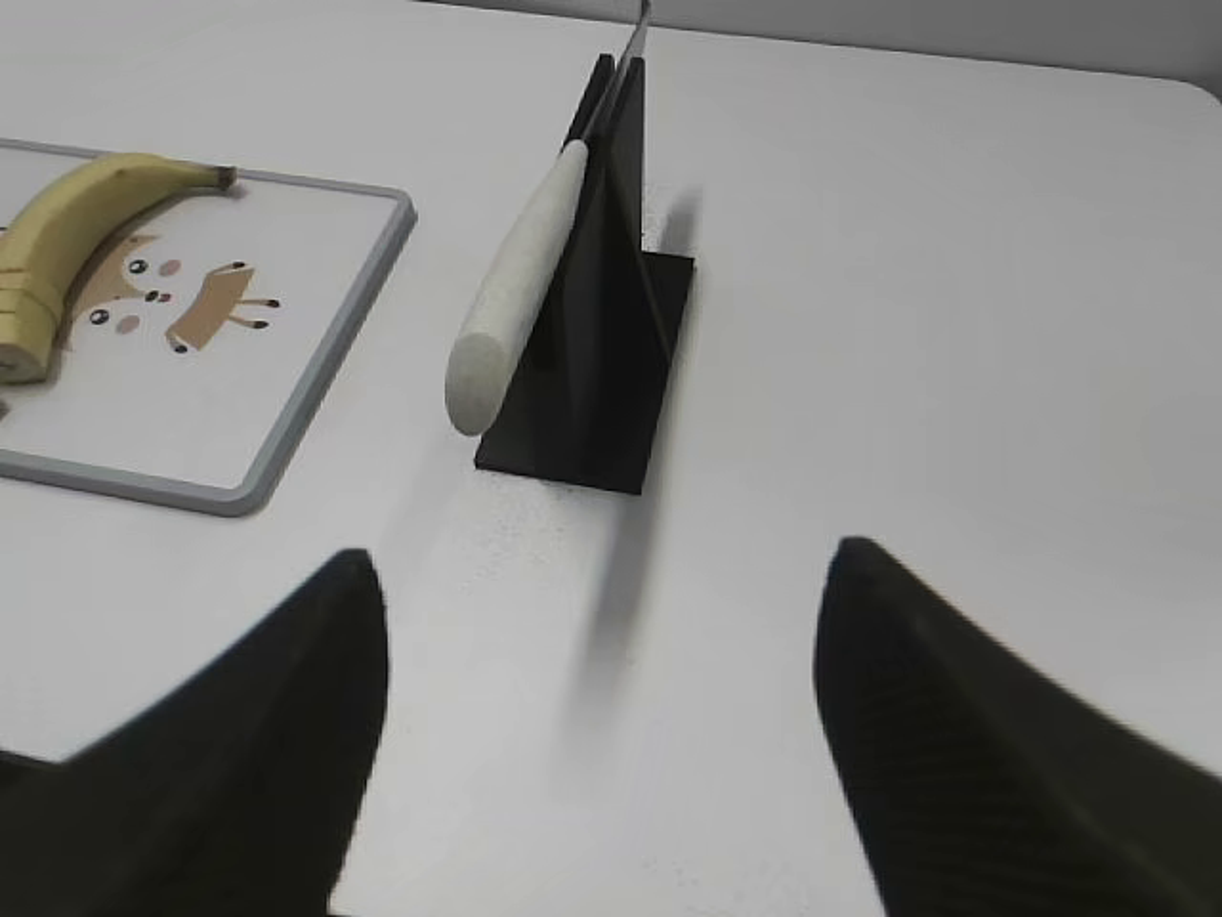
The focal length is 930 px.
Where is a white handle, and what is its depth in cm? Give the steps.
Pixel: (493, 335)
Opposite edges: (489, 273), (544, 296)
Span in pixels = √((544 − 489)² + (296 − 273)²) = 60 px
Physical span ≈ 1.9 cm
Depth = focal length × physical span ÷ span in pixels = 930 × 1.9 ÷ 60 = 29.4 cm
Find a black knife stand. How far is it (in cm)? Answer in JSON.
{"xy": [587, 390], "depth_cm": 41.3}
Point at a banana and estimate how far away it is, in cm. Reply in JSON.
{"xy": [62, 228], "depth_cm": 48.5}
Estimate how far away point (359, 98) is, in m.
0.611
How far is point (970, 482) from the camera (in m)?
0.424
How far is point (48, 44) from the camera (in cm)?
65.0
